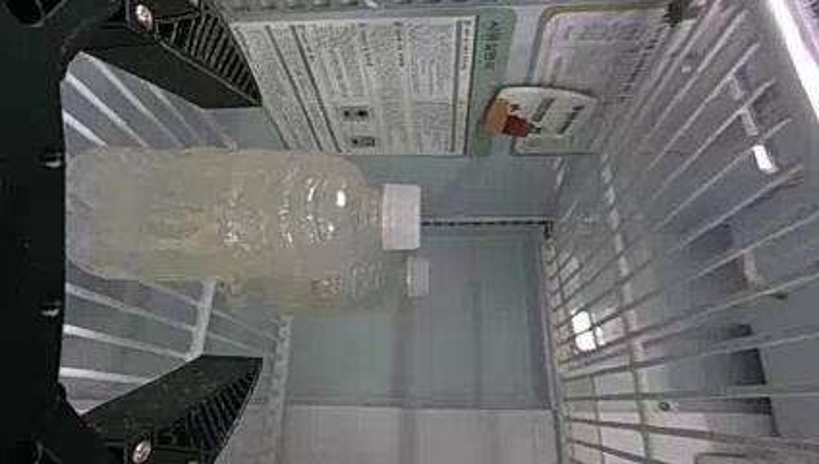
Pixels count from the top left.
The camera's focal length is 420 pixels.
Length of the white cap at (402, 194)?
29 mm or so.
